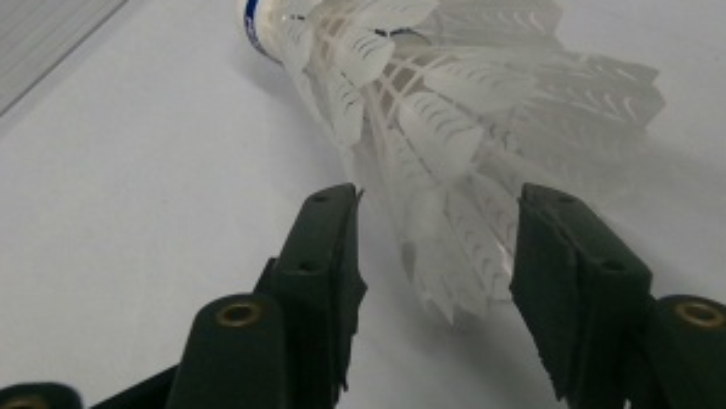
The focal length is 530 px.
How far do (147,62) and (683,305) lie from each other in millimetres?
198

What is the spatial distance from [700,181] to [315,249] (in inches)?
4.15

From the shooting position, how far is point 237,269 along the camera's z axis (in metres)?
0.154

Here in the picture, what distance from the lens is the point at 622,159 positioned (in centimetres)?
12.6

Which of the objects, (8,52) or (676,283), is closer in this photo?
(676,283)

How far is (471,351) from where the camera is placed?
4.94 inches

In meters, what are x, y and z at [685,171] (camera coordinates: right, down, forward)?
(0.083, -0.009, 0.131)

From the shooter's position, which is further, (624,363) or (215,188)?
(215,188)

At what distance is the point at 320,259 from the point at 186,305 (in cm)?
8.9

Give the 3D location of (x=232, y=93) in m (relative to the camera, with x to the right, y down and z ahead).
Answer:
(-0.045, -0.038, 0.187)

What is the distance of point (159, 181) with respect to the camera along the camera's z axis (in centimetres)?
17.7

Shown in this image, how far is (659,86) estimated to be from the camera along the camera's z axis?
0.472 feet

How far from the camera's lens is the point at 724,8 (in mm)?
150

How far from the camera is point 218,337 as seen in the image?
0.067 meters

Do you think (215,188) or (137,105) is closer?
(215,188)

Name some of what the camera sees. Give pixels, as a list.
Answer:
- shuttlecock [454, 81]

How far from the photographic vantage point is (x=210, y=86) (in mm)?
192
